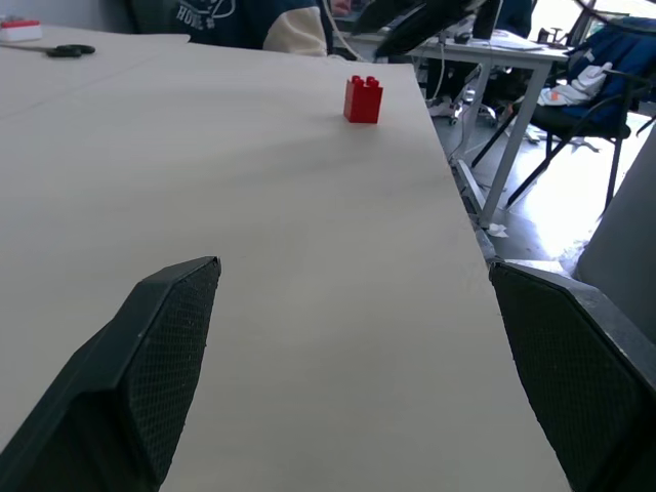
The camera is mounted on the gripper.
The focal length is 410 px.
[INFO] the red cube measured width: 1.4 inches
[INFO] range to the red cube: 16.3 inches
